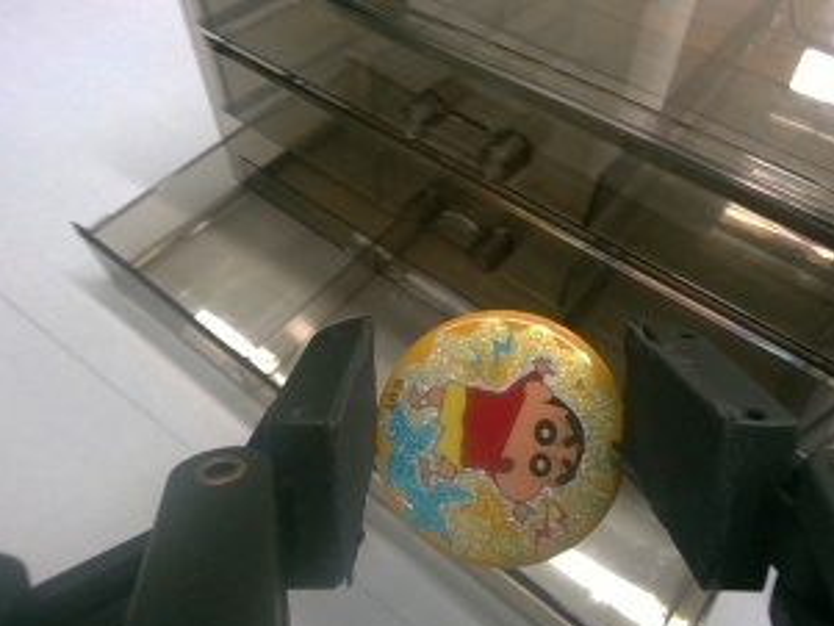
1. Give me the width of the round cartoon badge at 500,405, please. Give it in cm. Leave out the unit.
3.6
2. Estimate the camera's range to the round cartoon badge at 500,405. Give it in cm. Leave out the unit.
8.7
